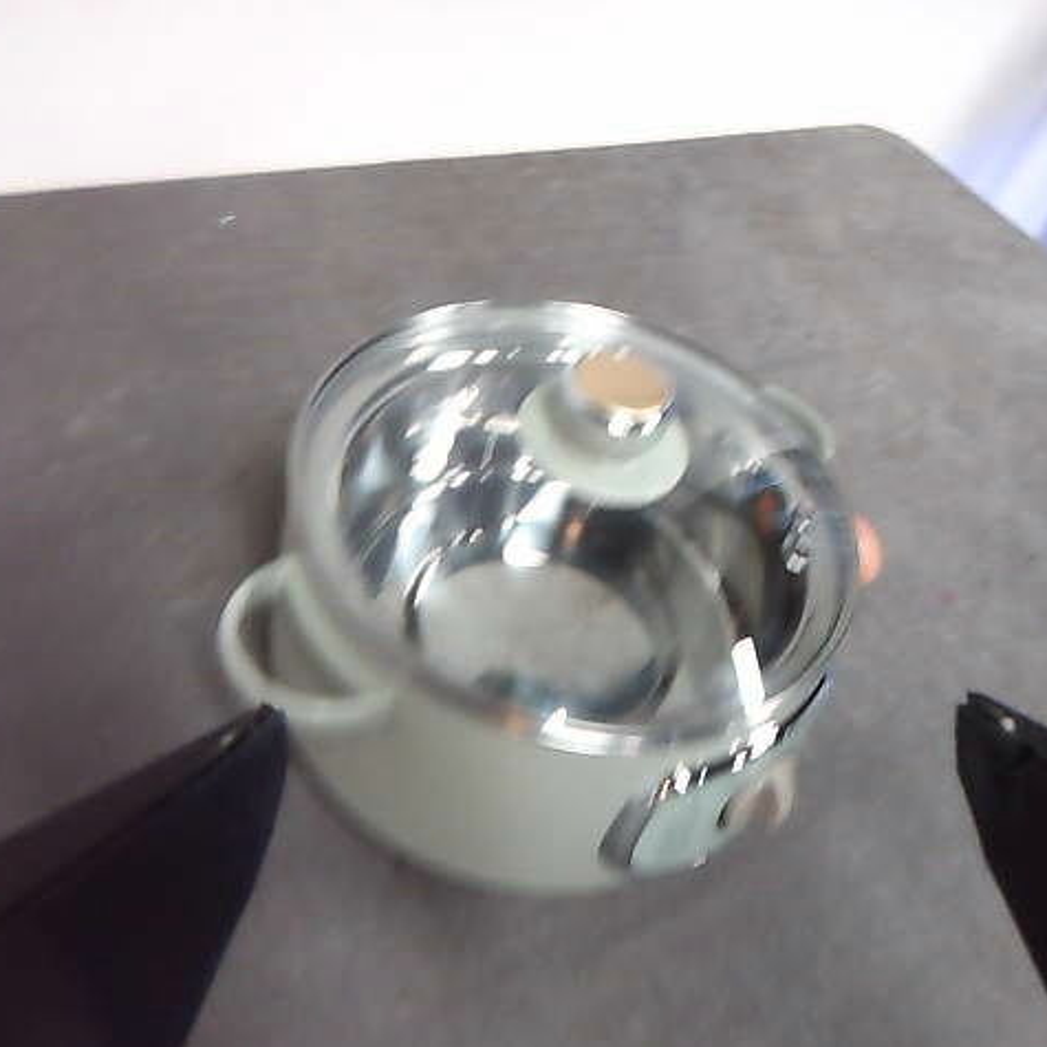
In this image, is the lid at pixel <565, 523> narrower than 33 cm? yes
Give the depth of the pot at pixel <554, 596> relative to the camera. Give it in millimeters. ~527 mm
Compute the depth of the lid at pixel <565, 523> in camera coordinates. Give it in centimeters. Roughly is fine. ~52 cm
